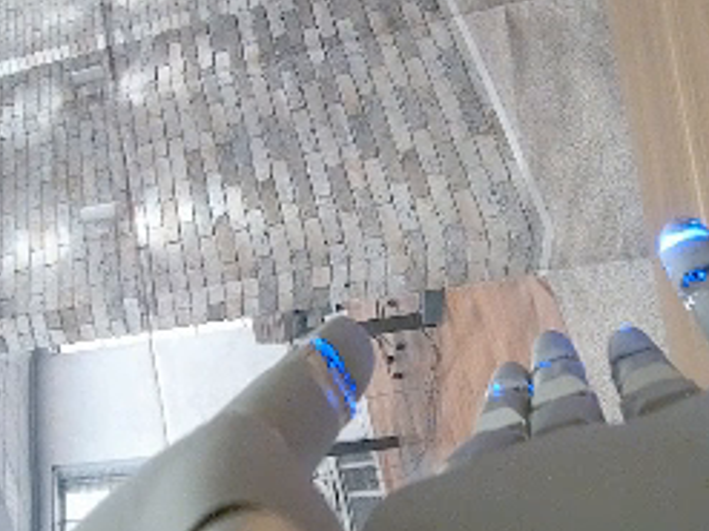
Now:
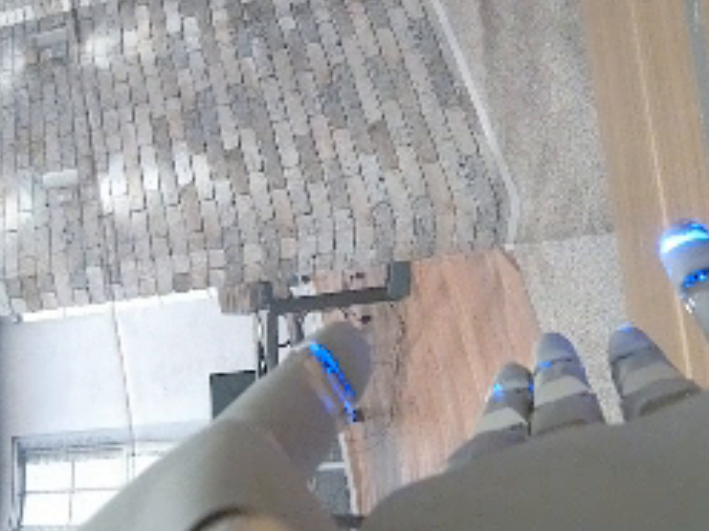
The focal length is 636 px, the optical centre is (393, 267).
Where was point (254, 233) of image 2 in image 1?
[287, 262]
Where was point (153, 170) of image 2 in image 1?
[188, 202]
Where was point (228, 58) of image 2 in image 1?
[259, 91]
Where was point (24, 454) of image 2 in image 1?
[65, 483]
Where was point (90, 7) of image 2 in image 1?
[124, 44]
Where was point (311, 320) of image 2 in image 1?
hidden
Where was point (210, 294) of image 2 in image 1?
[245, 323]
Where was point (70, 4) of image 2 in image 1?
[105, 42]
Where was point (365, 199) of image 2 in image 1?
[397, 227]
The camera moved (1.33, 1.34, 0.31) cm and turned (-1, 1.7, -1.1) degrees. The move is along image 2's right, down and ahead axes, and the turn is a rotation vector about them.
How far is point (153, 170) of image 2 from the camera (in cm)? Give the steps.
In image 1: (188, 202)
Lens distortion: small, but non-square pixels can throw off triangulation
Estimated depth: about 63.6 cm
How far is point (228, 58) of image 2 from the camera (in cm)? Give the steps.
In image 1: (259, 91)
Lens distortion: small, but non-square pixels can throw off triangulation
Estimated depth: about 61.2 cm
